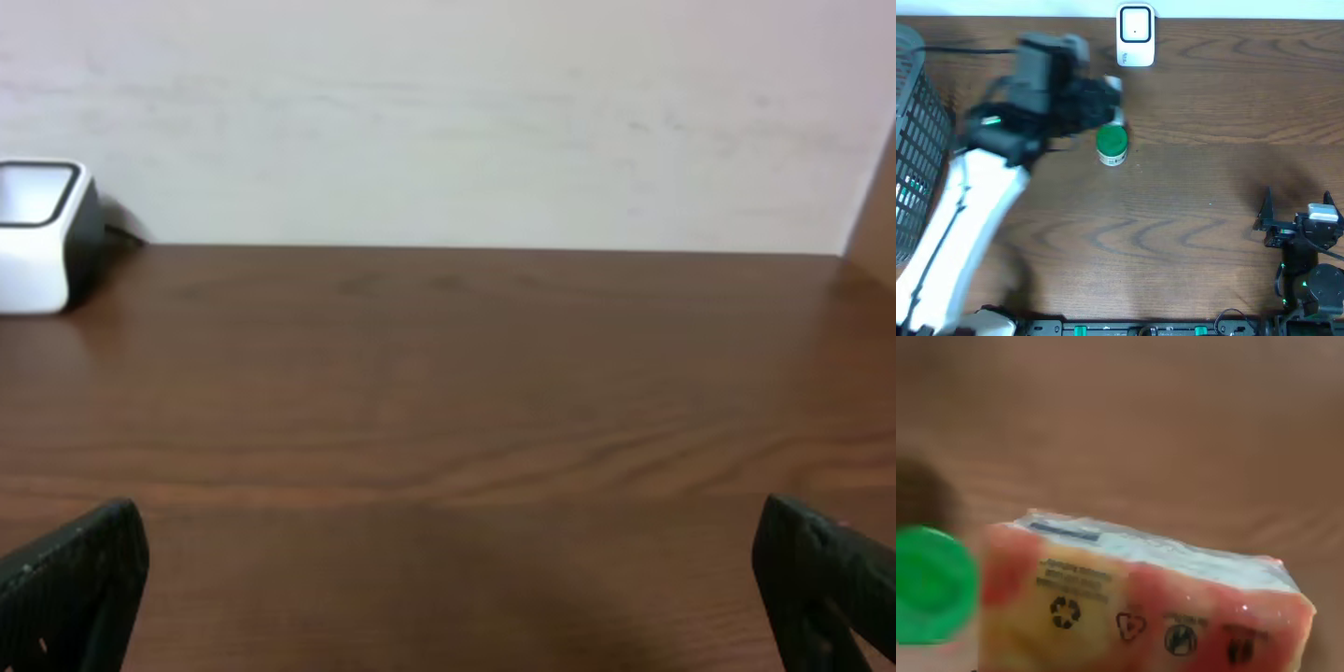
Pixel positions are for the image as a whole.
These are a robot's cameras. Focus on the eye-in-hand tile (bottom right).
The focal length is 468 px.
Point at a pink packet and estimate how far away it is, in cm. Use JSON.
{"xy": [1142, 646], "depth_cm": 7.2}
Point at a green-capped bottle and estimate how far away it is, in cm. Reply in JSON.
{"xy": [915, 586], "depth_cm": 25.2}
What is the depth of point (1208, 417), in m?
0.488
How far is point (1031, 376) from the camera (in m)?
0.388
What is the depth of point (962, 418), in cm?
35.6
